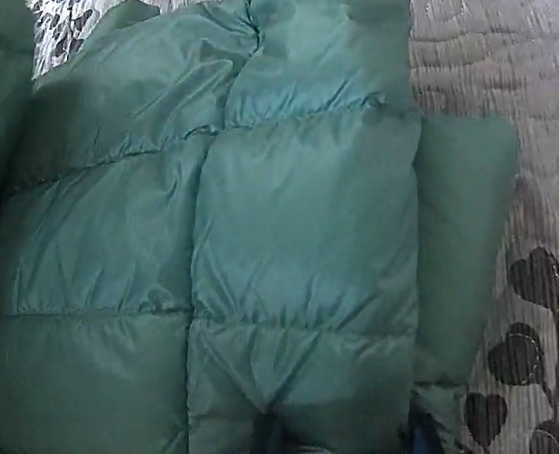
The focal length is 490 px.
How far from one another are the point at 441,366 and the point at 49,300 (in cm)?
13.5

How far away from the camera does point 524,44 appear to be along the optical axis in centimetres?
17.5

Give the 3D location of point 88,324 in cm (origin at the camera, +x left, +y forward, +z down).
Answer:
(6.4, 15.0, 3.0)

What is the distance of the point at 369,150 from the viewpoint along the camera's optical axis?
12.1 centimetres

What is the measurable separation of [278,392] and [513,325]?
0.271ft

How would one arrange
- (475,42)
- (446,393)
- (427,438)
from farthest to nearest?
(475,42), (446,393), (427,438)

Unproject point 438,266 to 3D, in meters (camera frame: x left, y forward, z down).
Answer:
(-0.044, 0.130, 0.010)

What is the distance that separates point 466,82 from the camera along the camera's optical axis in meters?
0.180

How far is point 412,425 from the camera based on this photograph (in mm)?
110

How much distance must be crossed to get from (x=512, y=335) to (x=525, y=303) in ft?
0.038

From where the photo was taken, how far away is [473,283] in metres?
0.129

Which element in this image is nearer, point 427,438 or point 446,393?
point 427,438

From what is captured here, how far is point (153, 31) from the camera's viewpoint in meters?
0.186

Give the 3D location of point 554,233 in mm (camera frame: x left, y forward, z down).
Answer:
(-93, 146, -1)

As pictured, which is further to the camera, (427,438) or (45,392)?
(45,392)

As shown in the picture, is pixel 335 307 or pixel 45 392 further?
pixel 45 392

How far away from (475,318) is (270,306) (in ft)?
0.191

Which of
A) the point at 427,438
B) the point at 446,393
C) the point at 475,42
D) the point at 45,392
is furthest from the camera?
the point at 475,42

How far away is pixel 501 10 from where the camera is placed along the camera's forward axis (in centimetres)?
18.5

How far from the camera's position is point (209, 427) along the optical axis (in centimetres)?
12.6

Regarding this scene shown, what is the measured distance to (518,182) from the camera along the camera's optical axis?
157 mm

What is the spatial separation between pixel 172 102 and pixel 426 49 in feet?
0.354

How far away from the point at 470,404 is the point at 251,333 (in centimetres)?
7.7
